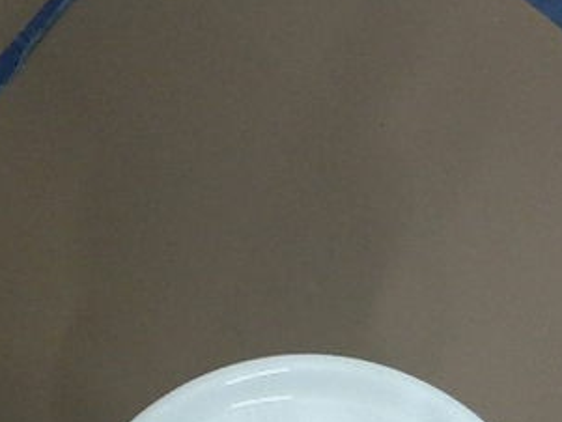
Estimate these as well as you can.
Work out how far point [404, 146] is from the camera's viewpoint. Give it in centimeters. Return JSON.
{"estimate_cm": 31.7}
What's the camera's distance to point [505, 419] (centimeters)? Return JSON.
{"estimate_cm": 30.8}
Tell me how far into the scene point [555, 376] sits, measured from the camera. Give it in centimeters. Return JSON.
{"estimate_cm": 31.0}
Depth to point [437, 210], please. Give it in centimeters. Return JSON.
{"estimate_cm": 31.5}
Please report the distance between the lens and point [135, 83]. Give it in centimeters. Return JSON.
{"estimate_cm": 31.9}
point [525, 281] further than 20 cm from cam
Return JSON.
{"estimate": true}
